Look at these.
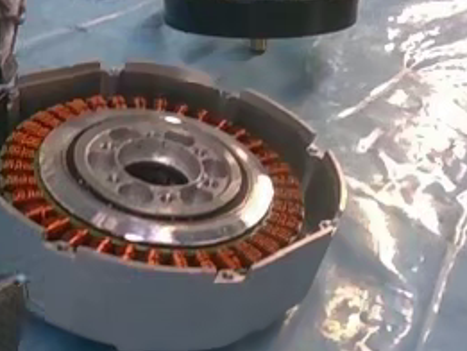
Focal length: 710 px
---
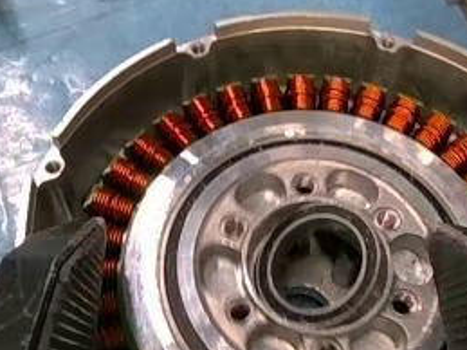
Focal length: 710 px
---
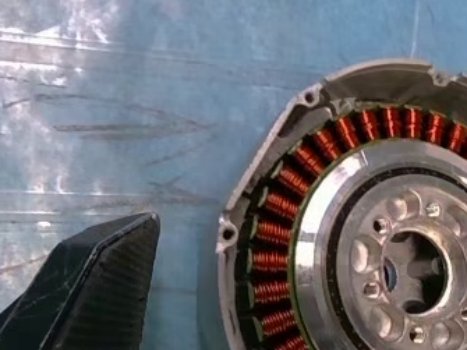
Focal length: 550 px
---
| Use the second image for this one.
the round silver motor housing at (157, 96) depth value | 5.0 in |
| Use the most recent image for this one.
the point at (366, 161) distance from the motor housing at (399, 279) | 1.1 in |
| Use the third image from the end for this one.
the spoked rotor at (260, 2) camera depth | 11.2 in |
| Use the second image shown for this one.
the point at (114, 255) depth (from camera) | 4.5 in |
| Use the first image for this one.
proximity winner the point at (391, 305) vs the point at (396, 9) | The point at (391, 305) |
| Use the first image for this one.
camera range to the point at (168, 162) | 7.3 in |
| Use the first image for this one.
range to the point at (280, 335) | 7.2 in |
